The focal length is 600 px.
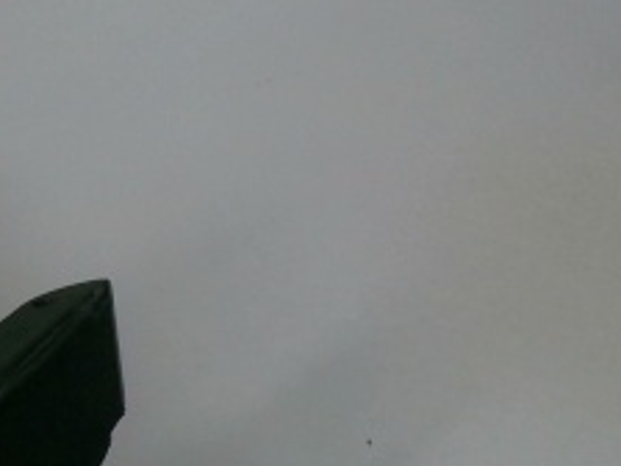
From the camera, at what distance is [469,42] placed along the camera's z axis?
1.194 feet

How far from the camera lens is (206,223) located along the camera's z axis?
253 millimetres

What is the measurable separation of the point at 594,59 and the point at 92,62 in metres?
0.287

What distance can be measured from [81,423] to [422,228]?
197mm

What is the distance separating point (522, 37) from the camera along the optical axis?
0.373m

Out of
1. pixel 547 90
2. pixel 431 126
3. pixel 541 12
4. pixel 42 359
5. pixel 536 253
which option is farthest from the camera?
pixel 541 12

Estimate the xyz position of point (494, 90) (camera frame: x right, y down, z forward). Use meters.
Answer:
(0.101, -0.078, 0.331)

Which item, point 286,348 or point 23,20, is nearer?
point 286,348

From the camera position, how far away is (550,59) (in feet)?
1.171

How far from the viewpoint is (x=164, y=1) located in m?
0.371

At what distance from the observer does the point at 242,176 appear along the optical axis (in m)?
0.273

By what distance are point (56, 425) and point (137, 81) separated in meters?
0.268

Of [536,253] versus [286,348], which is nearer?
[286,348]

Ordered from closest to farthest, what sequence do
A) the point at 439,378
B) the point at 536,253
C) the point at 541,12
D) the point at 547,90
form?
the point at 439,378 < the point at 536,253 < the point at 547,90 < the point at 541,12

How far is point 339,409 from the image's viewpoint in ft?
0.655

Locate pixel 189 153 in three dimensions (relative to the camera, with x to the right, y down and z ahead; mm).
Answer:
(-55, -36, 281)

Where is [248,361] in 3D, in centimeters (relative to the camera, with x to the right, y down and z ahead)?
(-2.2, 4.5, 21.0)

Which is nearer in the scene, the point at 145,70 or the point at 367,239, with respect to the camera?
the point at 367,239

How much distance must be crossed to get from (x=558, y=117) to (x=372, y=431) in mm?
209

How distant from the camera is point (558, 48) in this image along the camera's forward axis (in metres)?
0.365

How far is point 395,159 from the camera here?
0.287 meters

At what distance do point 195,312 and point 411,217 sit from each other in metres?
0.102

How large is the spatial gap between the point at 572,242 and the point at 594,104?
4.41 inches
